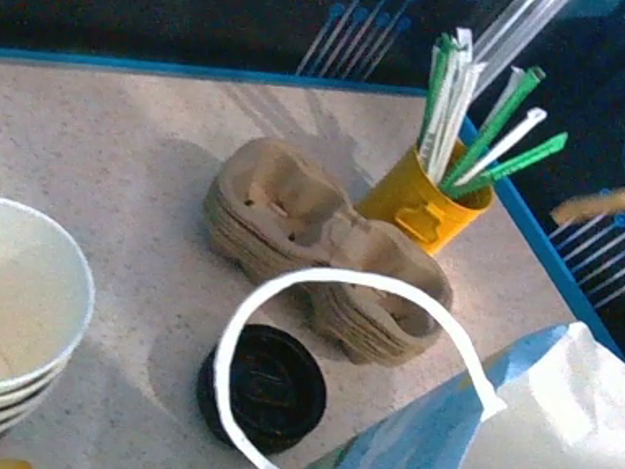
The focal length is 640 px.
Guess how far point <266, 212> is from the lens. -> Somewhere near 21 in.
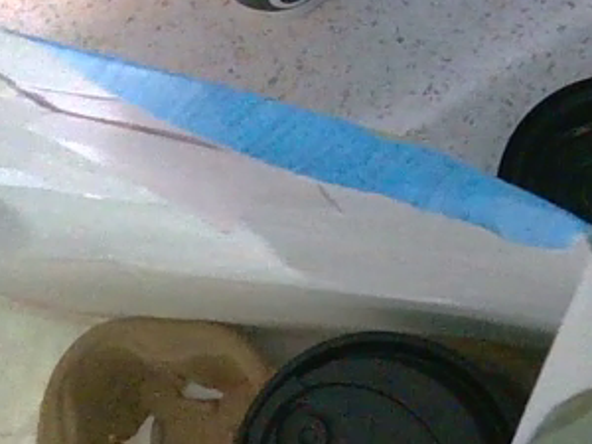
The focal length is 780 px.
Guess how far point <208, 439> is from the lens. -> Somewhere near 13 in.
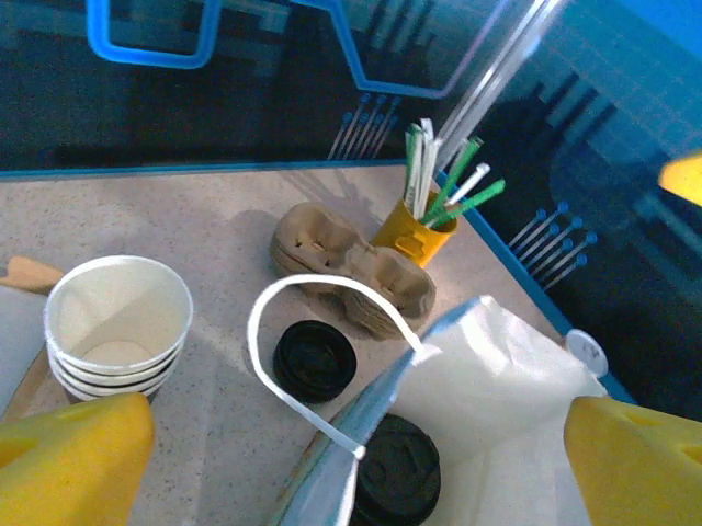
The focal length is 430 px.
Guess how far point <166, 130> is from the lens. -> Somewhere near 23 in.
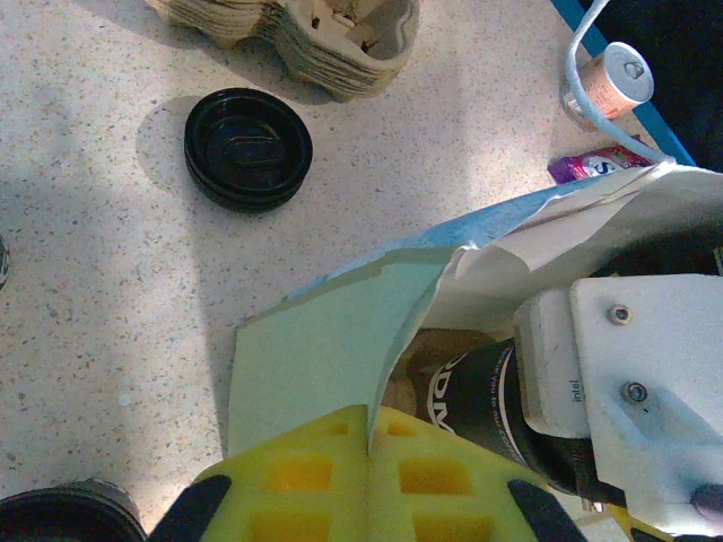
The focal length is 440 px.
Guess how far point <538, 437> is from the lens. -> Somewhere near 8 in.
